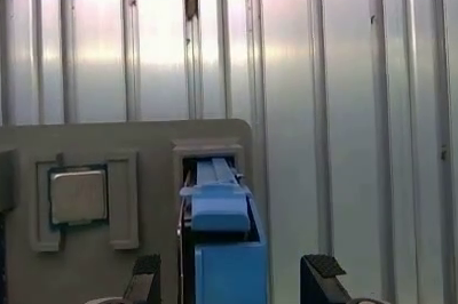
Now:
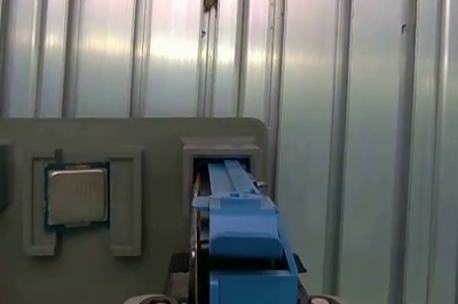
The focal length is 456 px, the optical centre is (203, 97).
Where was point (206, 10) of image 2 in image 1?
[189, 19]
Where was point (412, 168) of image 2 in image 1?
[392, 147]
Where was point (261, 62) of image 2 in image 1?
[243, 63]
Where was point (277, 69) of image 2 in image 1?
[259, 68]
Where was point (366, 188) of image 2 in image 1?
[351, 169]
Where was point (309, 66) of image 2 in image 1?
[289, 64]
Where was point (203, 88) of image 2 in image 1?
[192, 92]
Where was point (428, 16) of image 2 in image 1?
[394, 6]
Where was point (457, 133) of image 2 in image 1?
[430, 111]
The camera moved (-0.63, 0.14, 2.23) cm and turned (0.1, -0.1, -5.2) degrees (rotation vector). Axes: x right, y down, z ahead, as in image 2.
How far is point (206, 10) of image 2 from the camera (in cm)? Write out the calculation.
Same point in image 1: (189, 19)
Lens distortion: small
Corrected for the turn = (189, 19) rotated by (-0.1, 0.1, 5.2) degrees = (197, 19)
Disparity in x = 197 - 206 = -9 px, too small to triangulate
Depth: about 27.7 cm
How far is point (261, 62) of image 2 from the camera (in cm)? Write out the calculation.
Same point in image 1: (243, 63)
Lens distortion: small
Corrected for the turn = (243, 63) rotated by (-0.1, 0.1, 5.2) degrees = (247, 68)
Disparity in x = 247 - 261 = -14 px
Pixels from centre = 247 - 203 = 44 px
Depth = (focal length * move right - pixels from centre * move ahead) / disparity = (456 * (-0.63) - 44 * 2.23) / (-14) = (-287.28 - 98.12) / (-14) = -385.4 / (-14) = 27.5 cm
